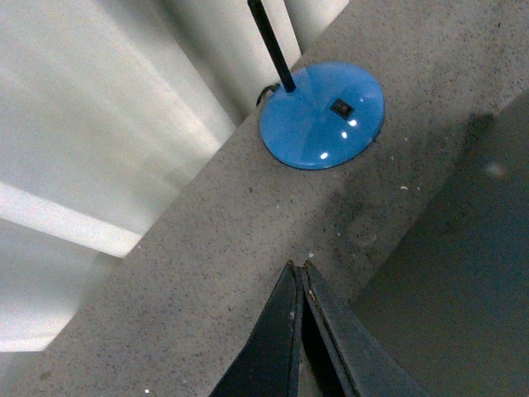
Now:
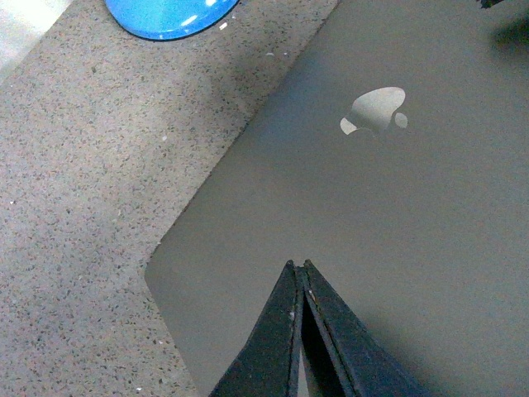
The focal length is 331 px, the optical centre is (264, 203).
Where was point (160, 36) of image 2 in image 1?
[305, 166]
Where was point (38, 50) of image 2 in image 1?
[206, 170]
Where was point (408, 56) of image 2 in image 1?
out of view
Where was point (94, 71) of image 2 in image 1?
[251, 191]
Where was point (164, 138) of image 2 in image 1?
[310, 255]
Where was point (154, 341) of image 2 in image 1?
out of view
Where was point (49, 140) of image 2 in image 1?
[214, 246]
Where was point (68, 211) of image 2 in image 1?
[229, 309]
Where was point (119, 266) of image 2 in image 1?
hidden
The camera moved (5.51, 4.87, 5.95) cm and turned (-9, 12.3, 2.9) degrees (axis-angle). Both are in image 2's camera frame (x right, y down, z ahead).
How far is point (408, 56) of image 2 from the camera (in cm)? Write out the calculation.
Match in image 1: out of view, so can't triangulate
Estimated depth ≈ 22.7 cm
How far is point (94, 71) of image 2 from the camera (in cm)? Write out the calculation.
Match in image 1: (251, 191)
Lens distortion: small
Without the rotation = (251, 191) rotated by (9, -12.3, -2.9) degrees = (175, 139)
Disparity in x = 175 − 94 = 81 px
Pixels from centre = 175 − 264 = -89 px
Depth = (focal length × move right − pixels from centre × move ahead) ÷ disparity = (331 × 5.51 − (-89) × 5.95) ÷ 81 = (1823.81 − (-529.55)) ÷ 81 = 2353.36 ÷ 81 = 29.1 cm
